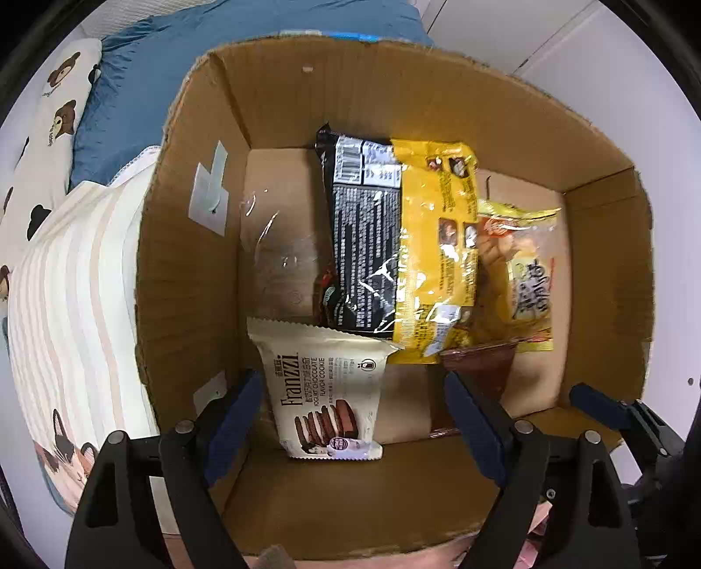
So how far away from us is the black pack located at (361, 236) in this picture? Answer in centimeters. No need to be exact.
15
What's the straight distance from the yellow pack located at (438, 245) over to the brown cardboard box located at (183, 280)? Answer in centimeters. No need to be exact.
14
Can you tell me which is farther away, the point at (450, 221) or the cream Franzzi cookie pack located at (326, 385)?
point at (450, 221)
